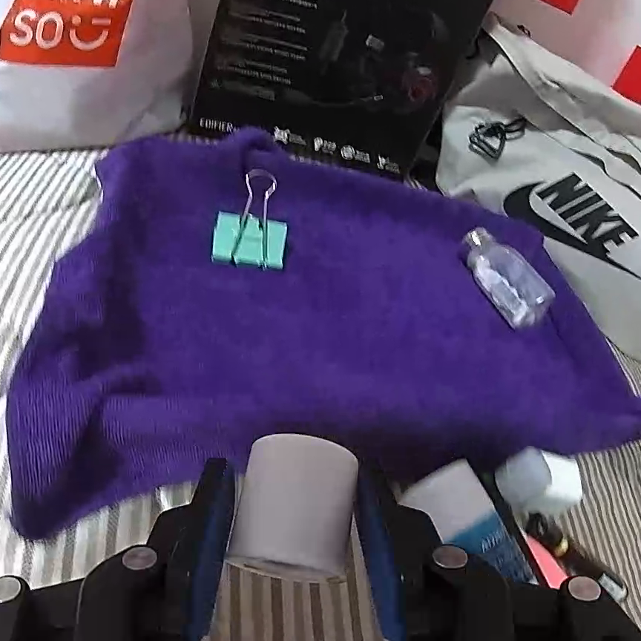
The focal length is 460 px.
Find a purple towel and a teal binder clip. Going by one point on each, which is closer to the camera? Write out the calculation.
Purple towel: at (160, 357), depth ≈ 19.9 cm
Teal binder clip: at (239, 237), depth ≈ 25.2 cm
Comparison: 19.9 < 25.2
Answer: purple towel
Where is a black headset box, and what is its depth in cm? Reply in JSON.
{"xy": [346, 26], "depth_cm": 28.8}
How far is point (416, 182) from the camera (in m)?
0.429
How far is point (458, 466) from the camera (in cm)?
17.5
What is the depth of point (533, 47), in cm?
29.0
